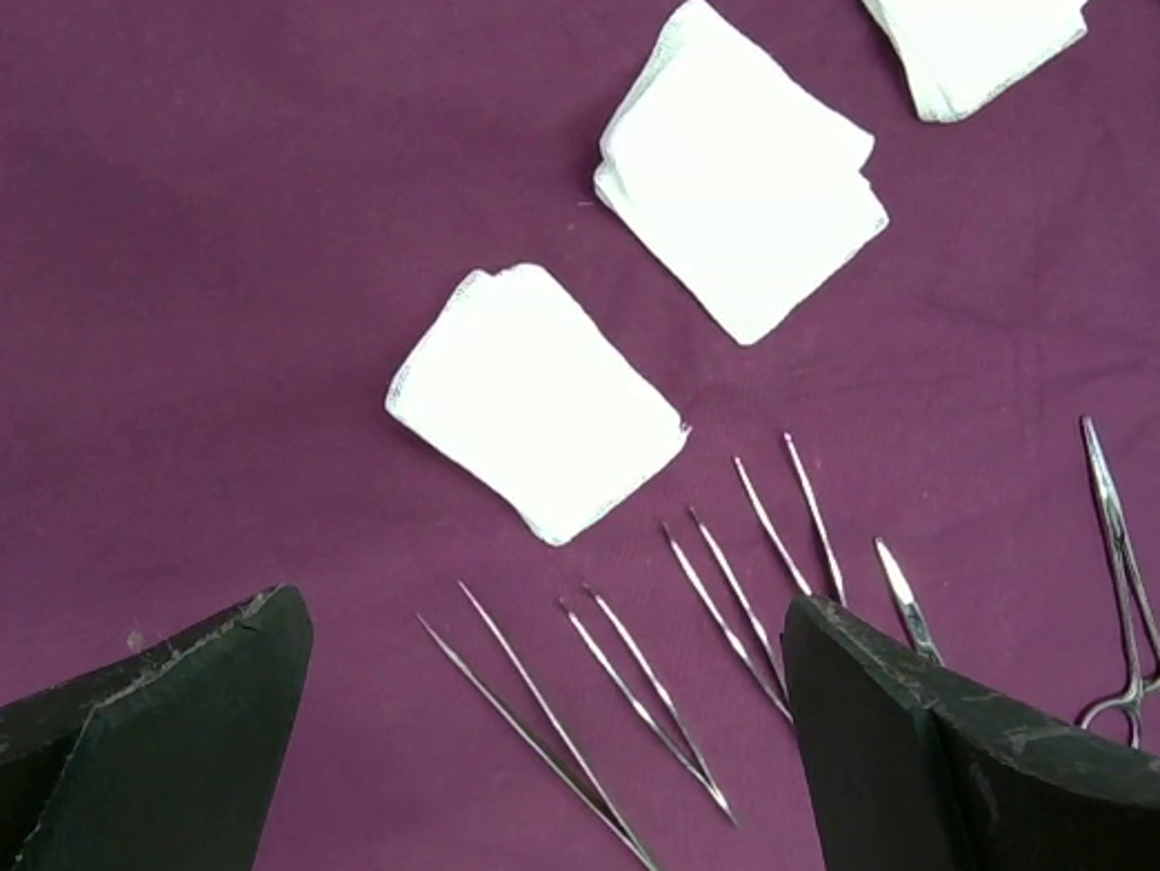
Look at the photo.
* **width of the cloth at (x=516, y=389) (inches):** 3
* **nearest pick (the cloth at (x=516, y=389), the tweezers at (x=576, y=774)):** cloth
